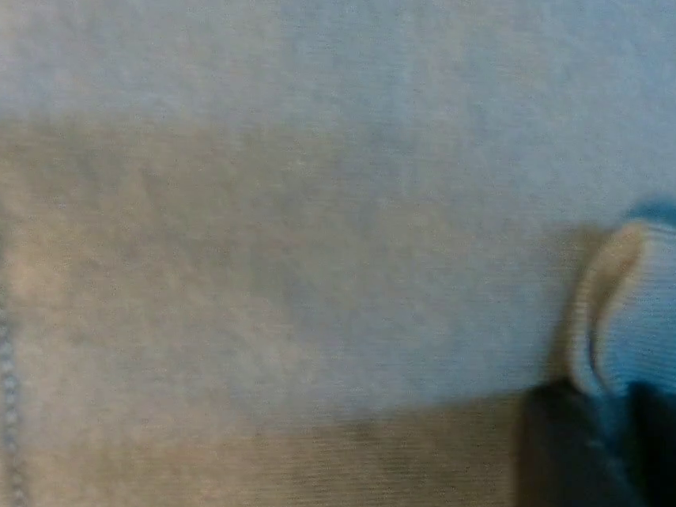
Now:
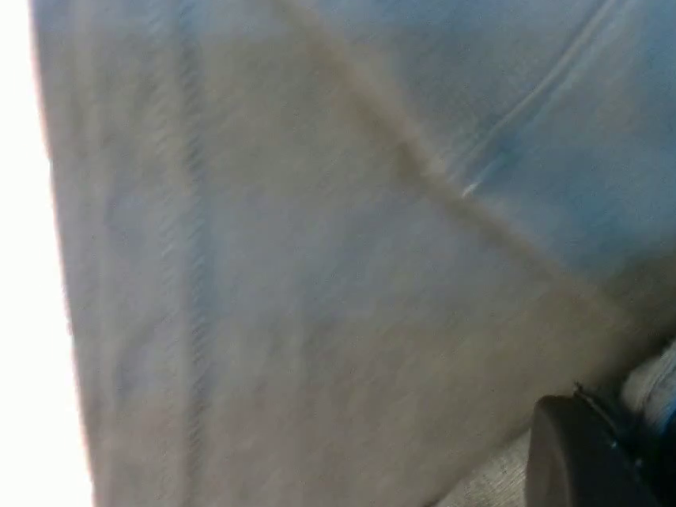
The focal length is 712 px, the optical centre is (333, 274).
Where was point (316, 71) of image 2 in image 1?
[188, 472]
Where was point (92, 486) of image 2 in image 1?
out of view
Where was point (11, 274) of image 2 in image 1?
out of view
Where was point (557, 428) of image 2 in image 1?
on the gripper
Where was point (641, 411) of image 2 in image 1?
on the gripper
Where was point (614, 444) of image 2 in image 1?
on the gripper
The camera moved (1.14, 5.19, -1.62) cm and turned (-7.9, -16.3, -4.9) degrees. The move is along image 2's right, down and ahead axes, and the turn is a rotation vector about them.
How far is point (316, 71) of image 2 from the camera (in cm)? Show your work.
In image 1: (188, 472)
Lens distortion: small
Corrected for the turn = (188, 472) rotated by (7.9, 16.3, 4.9) degrees = (382, 362)
Shift in y = 362 - 71 = 291 px
Pixels from centre = 362 - 274 = 88 px
Depth = (focal length * move down - pixels from centre * move ahead) / shift = (712 * 5.19 - 88 * (-1.62)) / 291 = (3695.28 - (-142.56)) / 291 = 3837.84 / 291 = 13.2 cm
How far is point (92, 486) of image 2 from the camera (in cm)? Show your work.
In image 1: out of view, so can't triangulate
Estimated depth ~ 17.5 cm
